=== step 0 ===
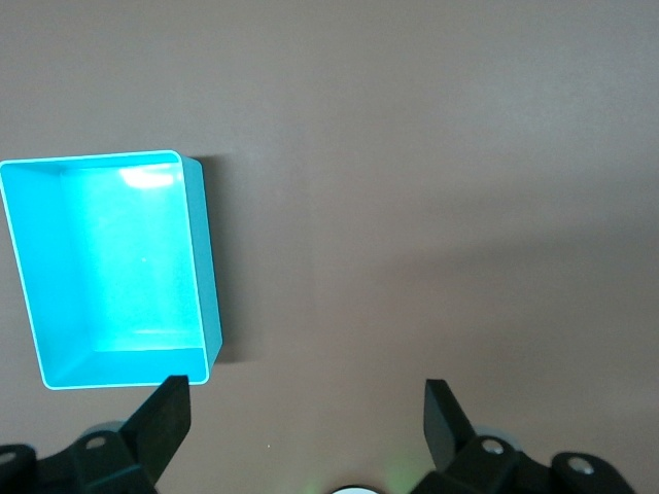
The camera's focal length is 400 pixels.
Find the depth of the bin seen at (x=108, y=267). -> around 24.9 inches
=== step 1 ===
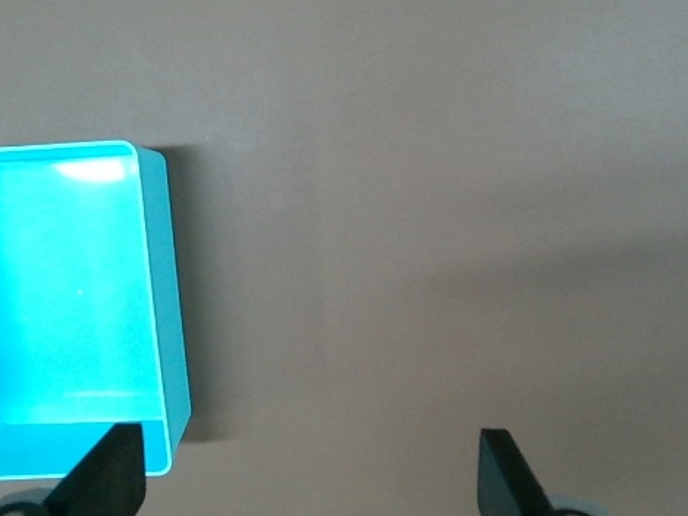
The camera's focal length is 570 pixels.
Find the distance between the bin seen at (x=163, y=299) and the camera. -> around 22.2 inches
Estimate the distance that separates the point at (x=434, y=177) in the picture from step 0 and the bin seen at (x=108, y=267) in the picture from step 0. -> around 20.8 inches
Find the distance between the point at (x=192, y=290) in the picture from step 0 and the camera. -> around 25.1 inches
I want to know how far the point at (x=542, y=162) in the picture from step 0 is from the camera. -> around 23.1 inches
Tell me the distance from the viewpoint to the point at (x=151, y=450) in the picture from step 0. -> around 4.7 inches
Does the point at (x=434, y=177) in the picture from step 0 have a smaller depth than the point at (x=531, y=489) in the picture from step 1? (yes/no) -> no
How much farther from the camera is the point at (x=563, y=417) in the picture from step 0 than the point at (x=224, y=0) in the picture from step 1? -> 3.9 inches
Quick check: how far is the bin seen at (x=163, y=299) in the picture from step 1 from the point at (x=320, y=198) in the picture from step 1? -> around 7.5 inches
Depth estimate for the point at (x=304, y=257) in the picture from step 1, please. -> around 24.1 inches
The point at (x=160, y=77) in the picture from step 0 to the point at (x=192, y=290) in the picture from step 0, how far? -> around 12.7 inches
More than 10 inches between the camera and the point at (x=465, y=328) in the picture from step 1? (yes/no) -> yes
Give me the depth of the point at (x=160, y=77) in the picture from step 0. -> around 22.6 inches
